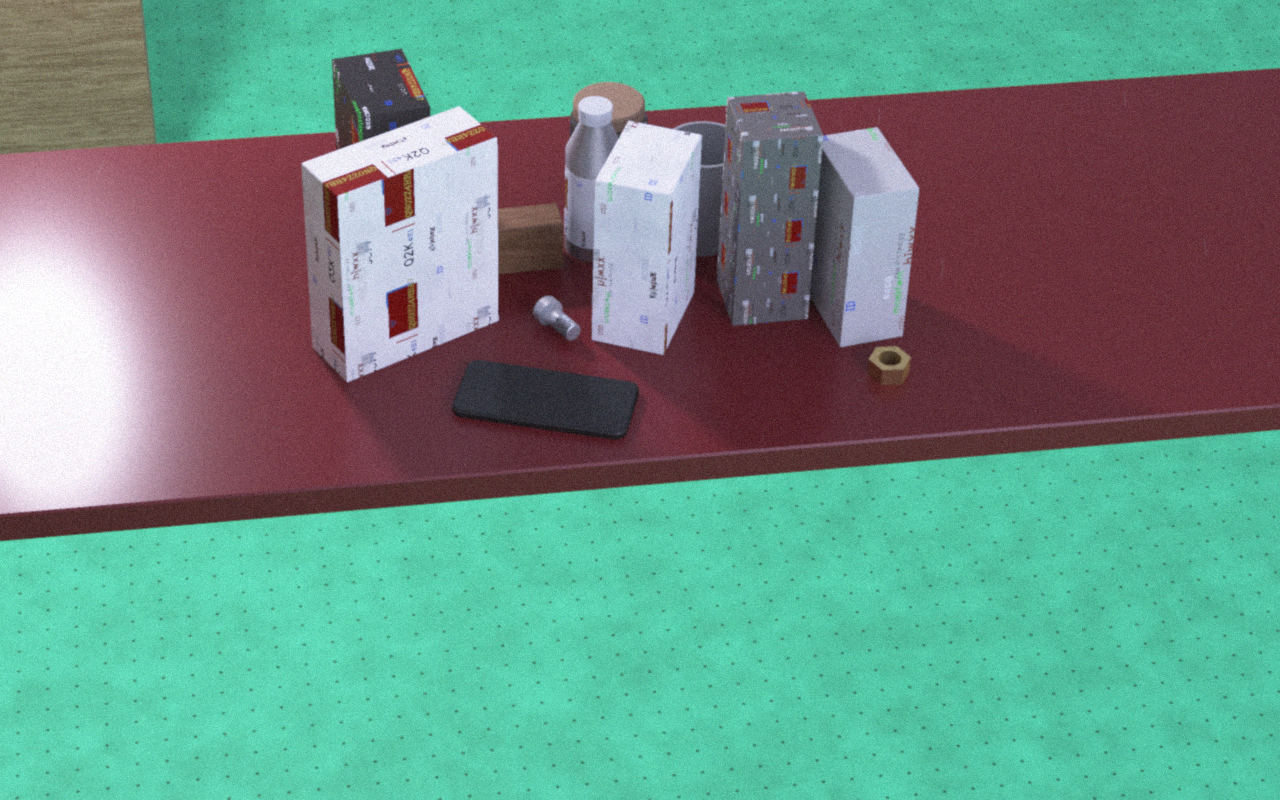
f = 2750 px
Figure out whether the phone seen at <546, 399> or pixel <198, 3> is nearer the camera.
the phone seen at <546, 399>

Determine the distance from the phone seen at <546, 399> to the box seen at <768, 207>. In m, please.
0.25 metres

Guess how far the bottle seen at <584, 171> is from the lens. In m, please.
2.45 metres

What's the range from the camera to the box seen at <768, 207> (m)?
2.37 metres

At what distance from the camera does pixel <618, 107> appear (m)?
2.51 metres

